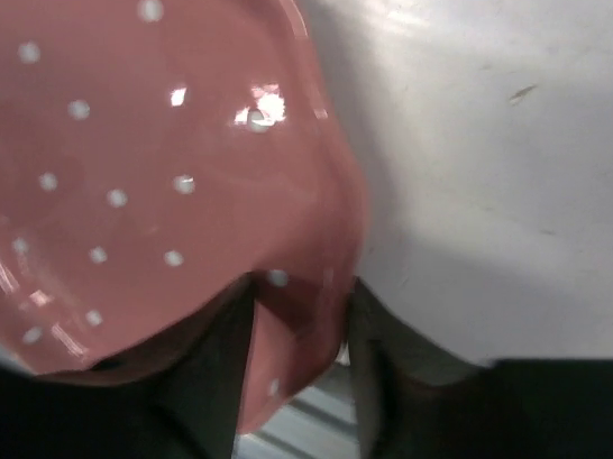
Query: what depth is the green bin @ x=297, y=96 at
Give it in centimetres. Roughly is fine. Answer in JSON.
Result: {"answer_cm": null}
